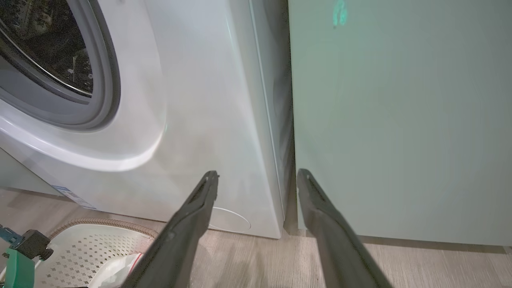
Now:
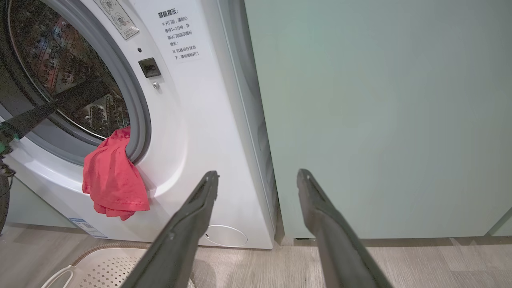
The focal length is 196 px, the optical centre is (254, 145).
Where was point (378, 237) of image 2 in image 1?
[420, 238]
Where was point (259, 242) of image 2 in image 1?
[265, 229]
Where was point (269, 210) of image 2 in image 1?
[281, 194]
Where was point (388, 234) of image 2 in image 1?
[435, 237]
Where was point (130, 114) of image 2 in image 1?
[86, 44]
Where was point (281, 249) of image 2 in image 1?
[291, 238]
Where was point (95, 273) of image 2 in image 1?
[75, 250]
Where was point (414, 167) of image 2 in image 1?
out of view
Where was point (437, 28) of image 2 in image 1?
out of view
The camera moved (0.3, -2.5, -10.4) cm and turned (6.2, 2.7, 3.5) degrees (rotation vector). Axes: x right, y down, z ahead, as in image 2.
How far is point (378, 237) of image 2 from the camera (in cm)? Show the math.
Same point in image 1: (420, 238)
Lens distortion: too large to triangulate
Depth by eye ≈ 40.7 cm
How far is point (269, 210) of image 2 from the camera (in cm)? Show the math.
Same point in image 1: (281, 194)
Lens distortion: small
With the camera's turn undone = (281, 194) rotated by (-6.2, -2.7, -3.5) degrees = (276, 215)
Shift in x = 276 - 269 = 7 px, too small to triangulate
Depth by eye ≈ 42.4 cm
